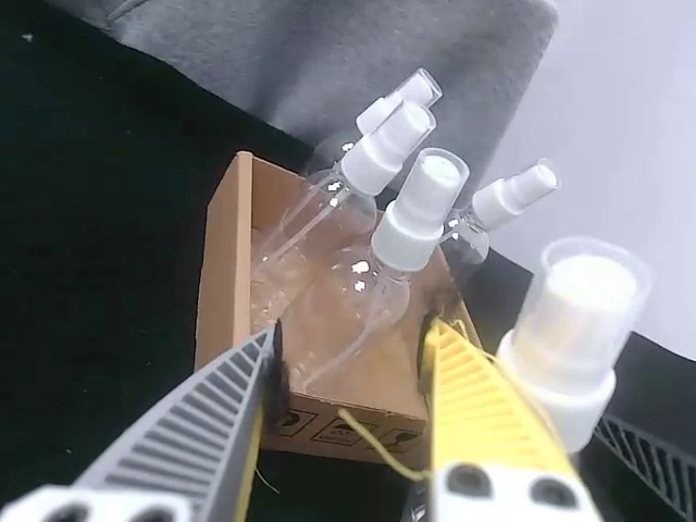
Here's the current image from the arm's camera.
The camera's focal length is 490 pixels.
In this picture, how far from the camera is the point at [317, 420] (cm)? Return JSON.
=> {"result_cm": 21.4}
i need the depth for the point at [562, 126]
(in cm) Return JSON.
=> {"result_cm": 88.8}
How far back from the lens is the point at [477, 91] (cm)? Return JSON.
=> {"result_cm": 39.2}
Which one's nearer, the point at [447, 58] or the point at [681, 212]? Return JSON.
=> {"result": "point at [447, 58]"}
